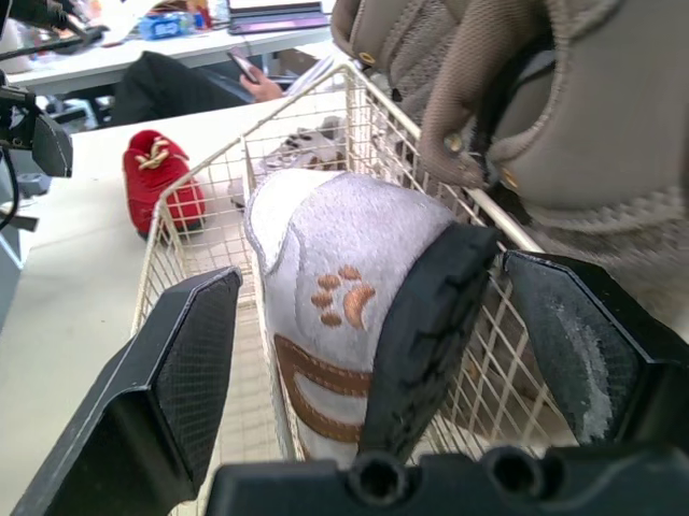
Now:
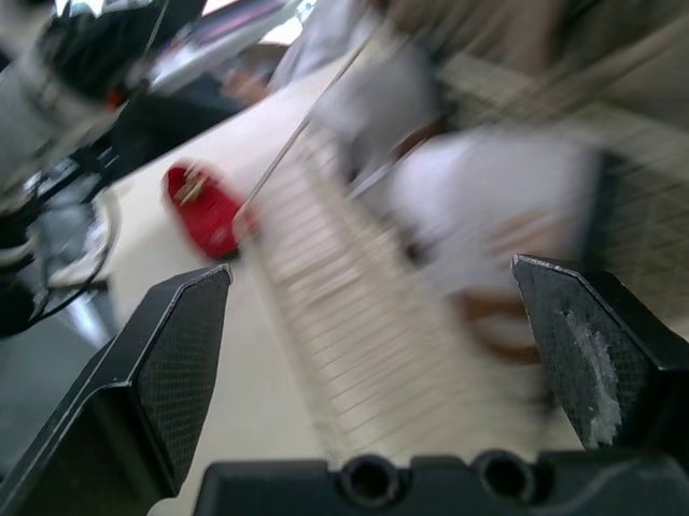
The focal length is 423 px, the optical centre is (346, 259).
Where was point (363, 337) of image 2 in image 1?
[245, 352]
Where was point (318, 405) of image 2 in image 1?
hidden
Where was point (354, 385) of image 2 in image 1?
hidden
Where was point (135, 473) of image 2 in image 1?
on the gripper
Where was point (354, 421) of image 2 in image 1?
hidden
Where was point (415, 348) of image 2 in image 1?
hidden
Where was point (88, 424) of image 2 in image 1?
on the gripper
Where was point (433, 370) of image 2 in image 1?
hidden
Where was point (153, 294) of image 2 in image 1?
on the gripper
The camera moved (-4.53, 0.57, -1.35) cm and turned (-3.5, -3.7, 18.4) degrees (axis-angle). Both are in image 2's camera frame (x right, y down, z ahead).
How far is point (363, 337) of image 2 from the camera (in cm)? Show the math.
Match in image 1: (245, 352)
Lens distortion: small
Corrected for the turn = (245, 352) rotated by (3.5, 3.7, -18.4) degrees = (304, 347)
Disparity in x = 304 - 363 = -59 px
Pixels from centre = 304 - 346 = -42 px
Depth = (focal length · move right - pixels from centre · move ahead) / disparity = (423 · (-4.53) - (-42) · (-1.35)) / (-59) = (-1916.19 - 56.7) / (-59) = -1972.89 / (-59) = 33.4 cm
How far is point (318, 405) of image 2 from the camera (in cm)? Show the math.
Match in image 1: hidden, so can't triangulate
Depth by eye ≈ 30.7 cm
